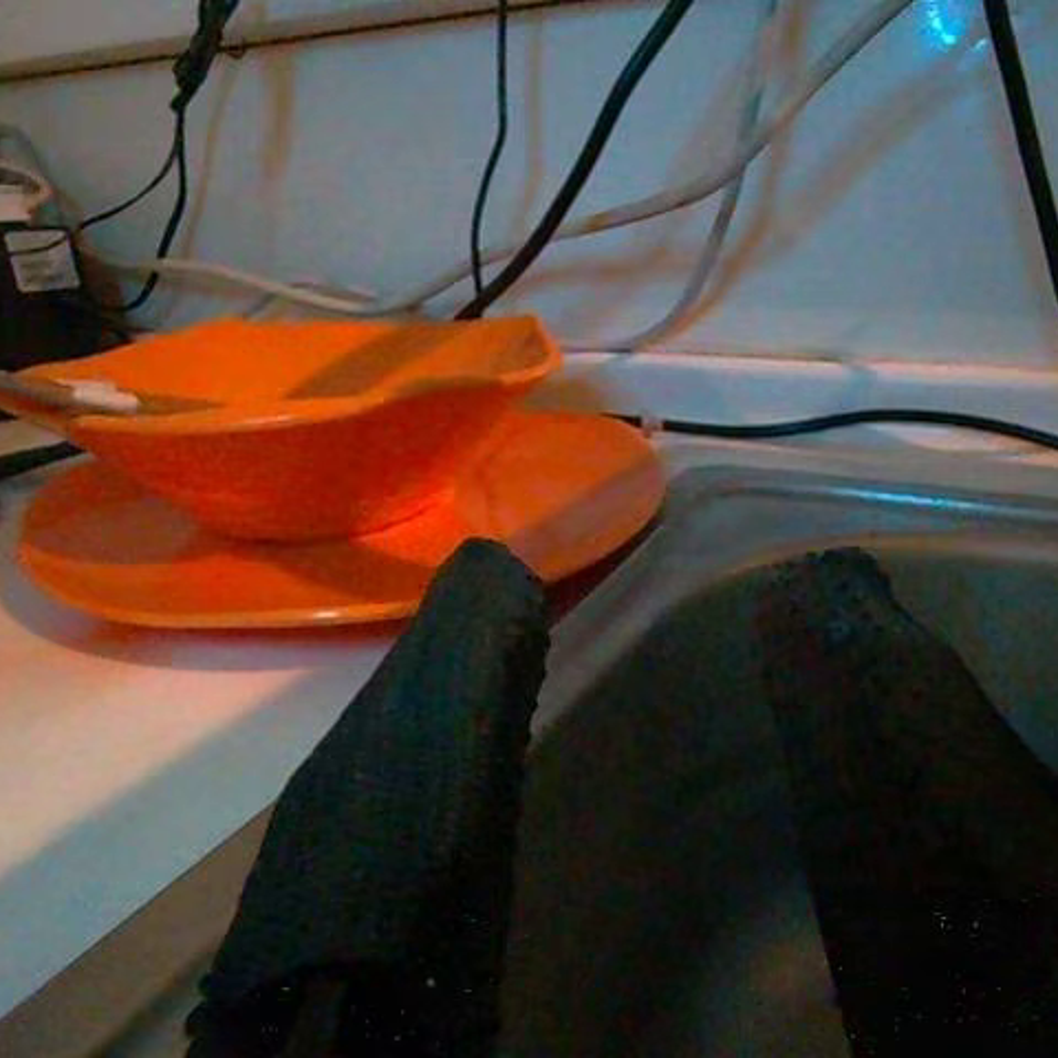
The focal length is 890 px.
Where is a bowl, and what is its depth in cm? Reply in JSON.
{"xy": [318, 430], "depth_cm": 25.7}
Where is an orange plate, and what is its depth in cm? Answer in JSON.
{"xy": [567, 486], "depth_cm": 34.8}
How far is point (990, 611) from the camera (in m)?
0.314
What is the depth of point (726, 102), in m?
0.379
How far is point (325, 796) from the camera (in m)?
0.066
